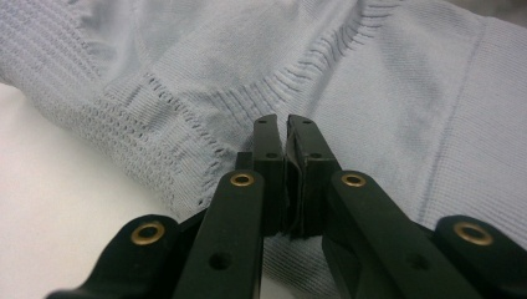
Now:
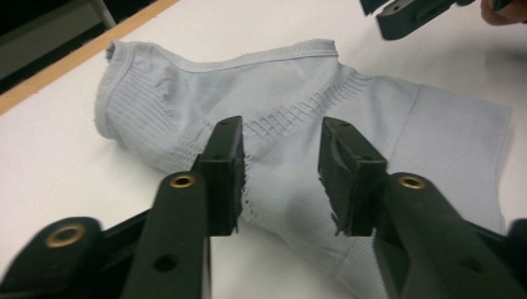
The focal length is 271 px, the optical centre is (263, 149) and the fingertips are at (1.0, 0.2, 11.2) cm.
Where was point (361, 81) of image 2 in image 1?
[389, 11]
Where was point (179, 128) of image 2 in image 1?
[107, 74]
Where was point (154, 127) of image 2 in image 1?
[61, 69]
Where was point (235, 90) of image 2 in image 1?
[203, 26]
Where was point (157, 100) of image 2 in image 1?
[69, 25]
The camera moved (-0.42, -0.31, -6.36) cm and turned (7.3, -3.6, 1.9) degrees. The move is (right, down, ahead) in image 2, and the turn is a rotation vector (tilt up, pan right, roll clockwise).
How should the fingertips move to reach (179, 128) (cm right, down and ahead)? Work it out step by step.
Match in image 1: (107, 74)
Lens distortion: small
Without the rotation = (107, 74) rotated by (-7.3, 3.6, -1.9) degrees = (131, 117)
Parallax in x = 131 - 179 = -48 px
Pixels from centre = 131 - 263 = -132 px
Depth = (focal length × move right - pixels from centre × move ahead) / parallax = (271 × (-0.42) - (-132) × (-6.36)) / (-48) = (-113.82 - 839.52) / (-48) = -953.34 / (-48) = 19.9 cm
Right of the camera = (x - centre x) × depth / focal length = (179 - 263) × 19.9 / 271 = -6.2 cm
Down from the camera = (y - centre y) × depth / focal length = (128 - 149) × 19.9 / 271 = -1.5 cm
Offset = (right, down, depth) - fingertips = (-6.2, -1.5, 19.9) - (1.0, 0.2, 11.2) = (-7.2, -1.7, 8.7) cm
If I closed now, would that point be between the fingertips? no
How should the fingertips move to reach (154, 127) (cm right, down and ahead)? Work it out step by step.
Match in image 1: (61, 69)
Lens distortion: small
Without the rotation = (61, 69) rotated by (-7.3, 3.6, -1.9) degrees = (89, 114)
Parallax in x = 89 - 154 = -65 px
Pixels from centre = 89 - 263 = -174 px
Depth = (focal length × move right - pixels from centre × move ahead) / parallax = (271 × (-0.42) - (-174) × (-6.36)) / (-65) = (-113.82 - 1106.64) / (-65) = -1220.46 / (-65) = 18.8 cm
Right of the camera = (x - centre x) × depth / focal length = (154 - 263) × 18.8 / 271 = -7.6 cm
Down from the camera = (y - centre y) × depth / focal length = (127 - 149) × 18.8 / 271 = -1.5 cm
Offset = (right, down, depth) - fingertips = (-7.6, -1.5, 18.8) - (1.0, 0.2, 11.2) = (-8.6, -1.7, 7.6) cm
If I closed now, would that point be between the fingertips? no
